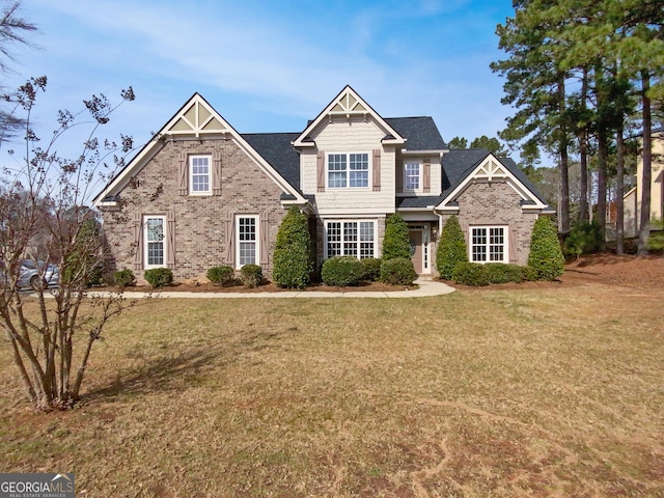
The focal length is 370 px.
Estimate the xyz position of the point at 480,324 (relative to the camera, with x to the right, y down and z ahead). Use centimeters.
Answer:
(348, 176, 876)

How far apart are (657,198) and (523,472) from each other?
37.4 meters

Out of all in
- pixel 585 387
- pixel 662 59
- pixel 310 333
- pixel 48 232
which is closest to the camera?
pixel 48 232

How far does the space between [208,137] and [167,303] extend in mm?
7503

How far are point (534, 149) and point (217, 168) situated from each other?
22055 millimetres

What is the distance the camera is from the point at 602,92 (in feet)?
67.2

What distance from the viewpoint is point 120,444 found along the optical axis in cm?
370

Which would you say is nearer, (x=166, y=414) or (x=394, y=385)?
(x=166, y=414)

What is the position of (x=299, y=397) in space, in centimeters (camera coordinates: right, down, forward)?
(-42, 191, 482)

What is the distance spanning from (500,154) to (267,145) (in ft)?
98.5

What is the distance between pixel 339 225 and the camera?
16.6 metres

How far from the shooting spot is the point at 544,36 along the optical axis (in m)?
19.0

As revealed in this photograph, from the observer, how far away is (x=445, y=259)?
16.0 meters

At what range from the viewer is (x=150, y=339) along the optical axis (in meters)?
7.55

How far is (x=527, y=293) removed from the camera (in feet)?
42.1

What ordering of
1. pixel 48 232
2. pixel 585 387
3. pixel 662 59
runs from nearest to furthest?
pixel 48 232
pixel 585 387
pixel 662 59

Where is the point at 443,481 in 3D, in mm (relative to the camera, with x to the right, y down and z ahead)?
(951, 1987, 3197)

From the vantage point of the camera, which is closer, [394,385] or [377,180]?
[394,385]

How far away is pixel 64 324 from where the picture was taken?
4219mm

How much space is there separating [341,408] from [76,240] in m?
3.63

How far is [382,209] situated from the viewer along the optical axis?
53.2 feet

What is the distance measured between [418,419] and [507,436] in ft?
3.03
